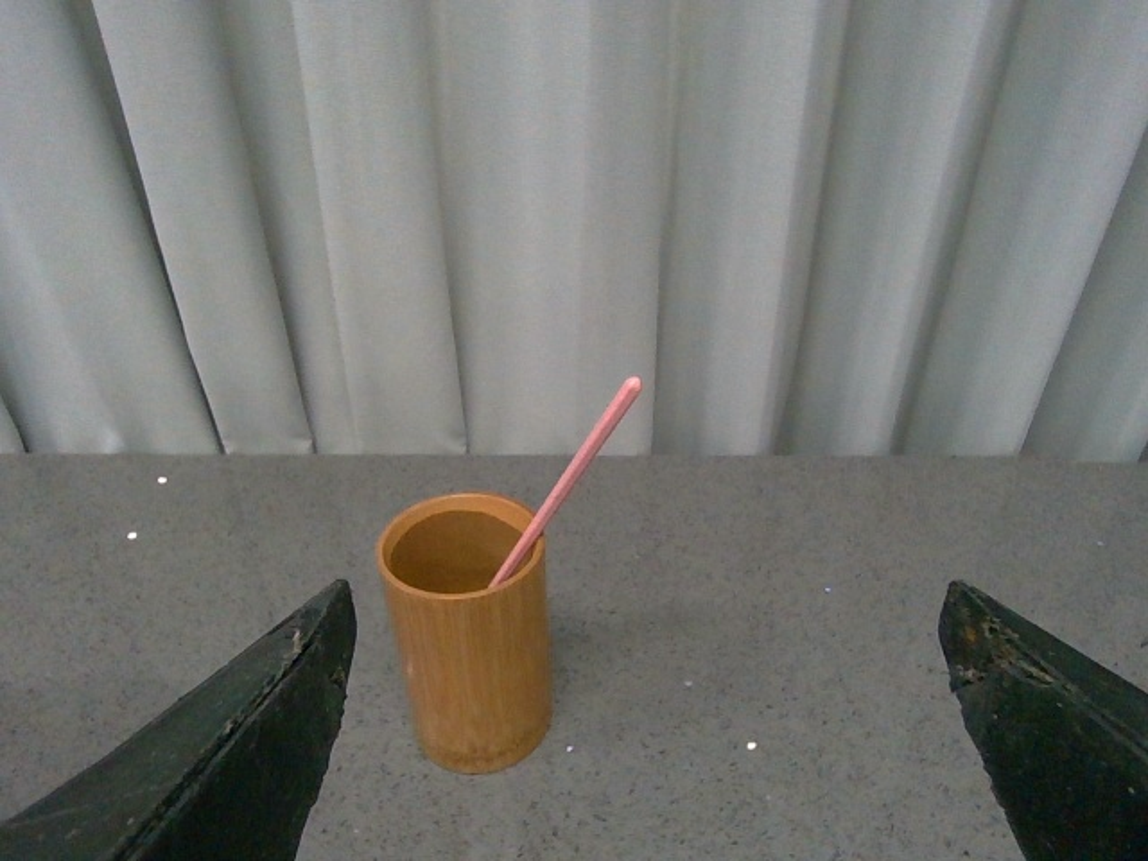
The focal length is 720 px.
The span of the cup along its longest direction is 14.6 centimetres.
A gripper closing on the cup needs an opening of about 7.5 centimetres.
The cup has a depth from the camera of 32.8 centimetres.
